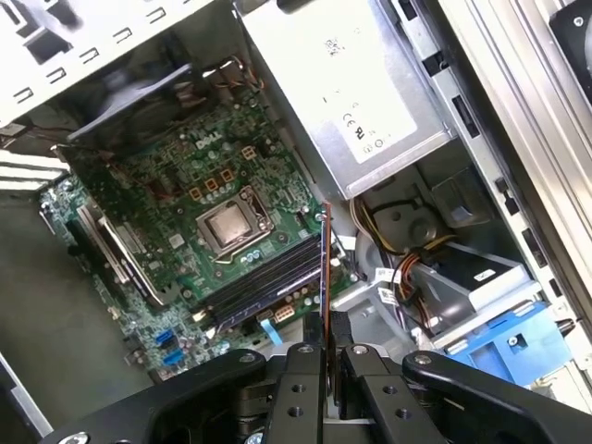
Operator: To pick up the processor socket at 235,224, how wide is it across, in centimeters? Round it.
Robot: Maybe 7 centimeters.
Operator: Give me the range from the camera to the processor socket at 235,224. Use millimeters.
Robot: The depth is 368 millimeters.
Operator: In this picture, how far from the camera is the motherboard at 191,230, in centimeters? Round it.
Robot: Depth: 37 centimeters.
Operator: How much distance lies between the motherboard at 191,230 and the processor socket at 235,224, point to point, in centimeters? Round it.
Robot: approx 5 centimeters
